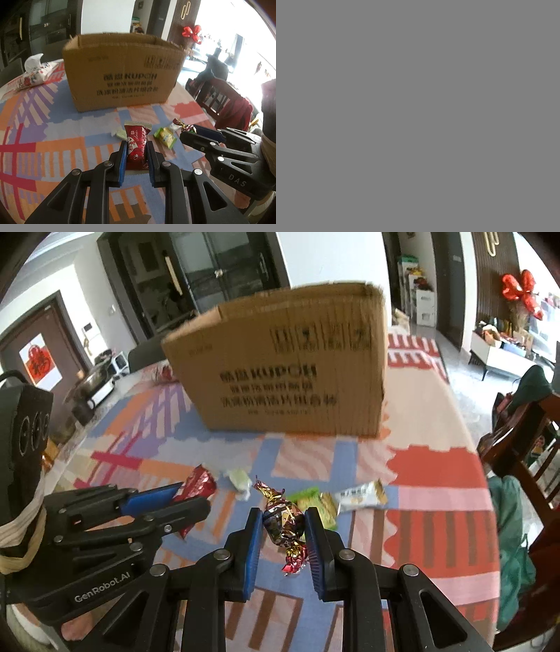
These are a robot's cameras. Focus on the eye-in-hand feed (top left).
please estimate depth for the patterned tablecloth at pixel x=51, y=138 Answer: 16.6 centimetres
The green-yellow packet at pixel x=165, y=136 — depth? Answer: 20.0 centimetres
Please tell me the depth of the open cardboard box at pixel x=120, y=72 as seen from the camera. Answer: 16.9 centimetres
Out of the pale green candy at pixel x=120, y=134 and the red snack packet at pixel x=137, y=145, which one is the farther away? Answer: The pale green candy
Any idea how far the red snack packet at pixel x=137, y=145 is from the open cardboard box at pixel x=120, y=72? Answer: 12.5 centimetres
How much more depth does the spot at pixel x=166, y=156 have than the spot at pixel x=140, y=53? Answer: 3.9 centimetres
